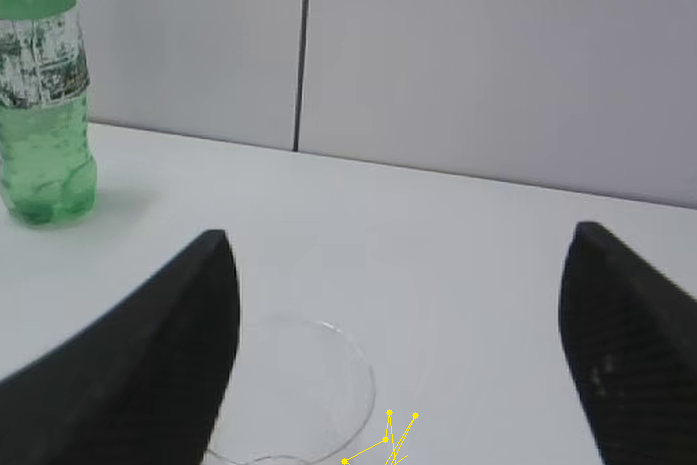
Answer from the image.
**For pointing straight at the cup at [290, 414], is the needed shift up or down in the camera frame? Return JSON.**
{"estimate": "down"}

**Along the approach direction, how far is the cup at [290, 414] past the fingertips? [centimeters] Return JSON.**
{"estimate_cm": 15.7}

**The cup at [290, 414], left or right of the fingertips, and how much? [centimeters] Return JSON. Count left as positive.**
{"left_cm": 5.7}

